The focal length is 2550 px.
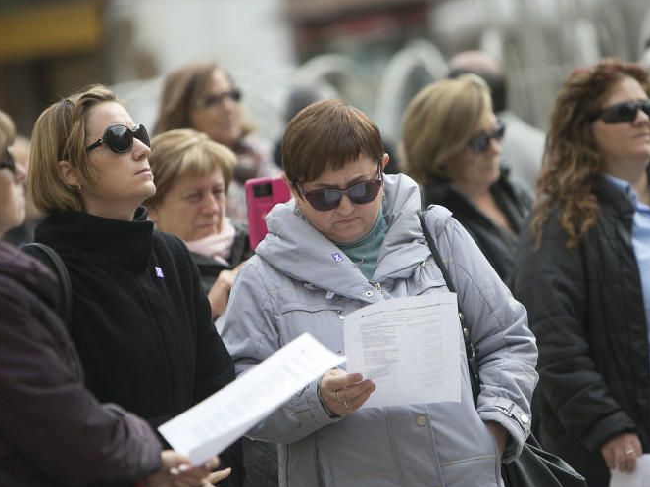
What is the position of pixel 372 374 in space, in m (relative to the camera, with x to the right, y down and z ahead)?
(0.11, 0.32, 6.11)

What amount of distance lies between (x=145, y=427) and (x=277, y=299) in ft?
4.32

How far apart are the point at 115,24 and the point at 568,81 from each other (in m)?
44.0

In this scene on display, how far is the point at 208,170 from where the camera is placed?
28.4 feet

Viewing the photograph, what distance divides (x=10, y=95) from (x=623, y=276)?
46.7 m

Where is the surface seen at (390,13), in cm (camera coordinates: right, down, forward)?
(139, -486, 5382)

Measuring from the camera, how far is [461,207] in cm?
964

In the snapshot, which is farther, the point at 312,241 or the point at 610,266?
the point at 610,266

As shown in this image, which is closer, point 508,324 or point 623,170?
point 508,324

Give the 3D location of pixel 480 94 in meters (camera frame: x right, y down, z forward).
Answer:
(0.60, -0.58, 9.88)

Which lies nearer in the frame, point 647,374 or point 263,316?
point 263,316

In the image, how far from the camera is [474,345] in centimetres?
689

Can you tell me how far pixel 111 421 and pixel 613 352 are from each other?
136 inches

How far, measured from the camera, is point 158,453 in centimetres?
536

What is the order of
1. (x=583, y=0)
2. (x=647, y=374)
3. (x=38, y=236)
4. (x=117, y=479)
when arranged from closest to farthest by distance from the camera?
(x=117, y=479) < (x=38, y=236) < (x=647, y=374) < (x=583, y=0)

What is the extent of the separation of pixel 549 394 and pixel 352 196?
2.06 metres

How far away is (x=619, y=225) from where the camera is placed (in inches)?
337

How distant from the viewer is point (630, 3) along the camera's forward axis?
94.3ft

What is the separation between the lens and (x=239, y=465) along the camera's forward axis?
6590mm

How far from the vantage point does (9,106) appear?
54234 millimetres

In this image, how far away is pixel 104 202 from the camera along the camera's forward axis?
6.22 metres

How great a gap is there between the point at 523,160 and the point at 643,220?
11.4ft

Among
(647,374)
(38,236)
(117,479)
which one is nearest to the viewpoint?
(117,479)
